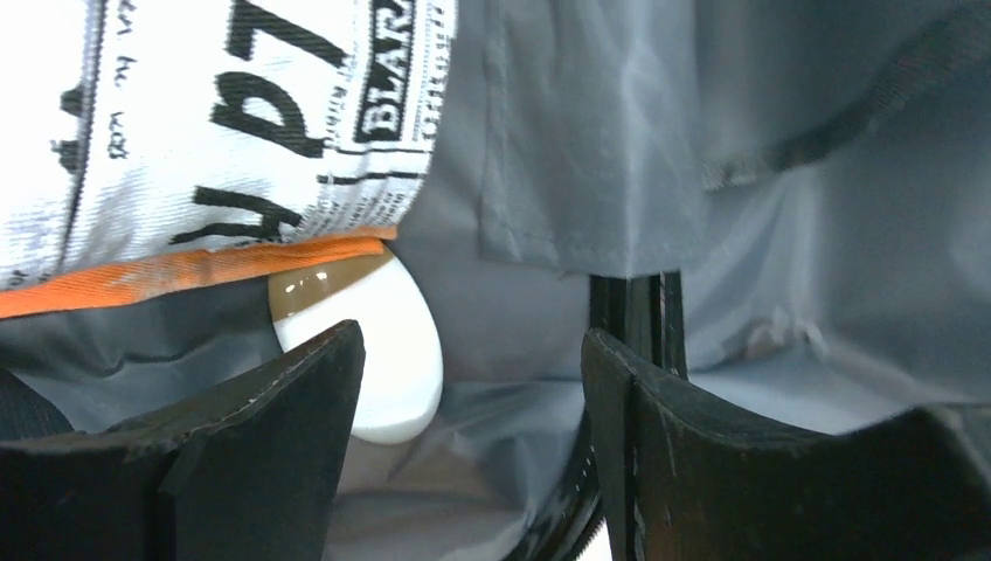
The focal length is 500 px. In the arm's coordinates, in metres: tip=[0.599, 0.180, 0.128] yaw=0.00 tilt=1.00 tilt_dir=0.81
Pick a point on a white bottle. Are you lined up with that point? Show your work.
White bottle: pixel (359, 289)
Where the gripper would land if lowered straight down: (342, 297)
Offset right in the image ≈ 0.007 m
Offset up in the image ≈ 0.002 m
Image right, in the arm's axes = (cos(yaw), sin(yaw)) = (cos(0.00), sin(0.00)) = (1.000, 0.000)
Image up, in the arm's axes = (-sin(yaw), cos(yaw)) = (0.000, 1.000)
Move = offset right × image right + offset up × image up = 0.007 × (1.000, 0.000) + 0.002 × (0.000, 1.000) = (0.007, 0.002) m
Target = tip + move = (0.599, 0.180) + (0.007, 0.002) = (0.606, 0.182) m
Distance to move = √(0.007² + 0.002²) = 0.007 m
Lined up (within 0.02 m)? 0.007 < 0.02, so yes
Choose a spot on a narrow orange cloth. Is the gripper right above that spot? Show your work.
Narrow orange cloth: pixel (122, 283)
Where the gripper would land if lowered straight down: (342, 297)
Offset right in the image ≈ -0.073 m
Offset up in the image ≈ 0.021 m
Image right, in the arm's axes = (cos(yaw), sin(yaw)) = (cos(0.00), sin(0.00)) = (1.000, 0.000)
Image up, in the arm's axes = (-sin(yaw), cos(yaw)) = (0.000, 1.000)
Move = offset right × image right + offset up × image up = -0.073 × (1.000, 0.000) + 0.021 × (0.000, 1.000) = (-0.073, 0.021) m
Target = tip + move = (0.599, 0.180) + (-0.073, 0.021) = (0.526, 0.201) m
Distance to move = √((-0.073)² + 0.021²) = 0.076 m
Lined up (within 0.02 m)? 0.076 ≥ 0.02, so no
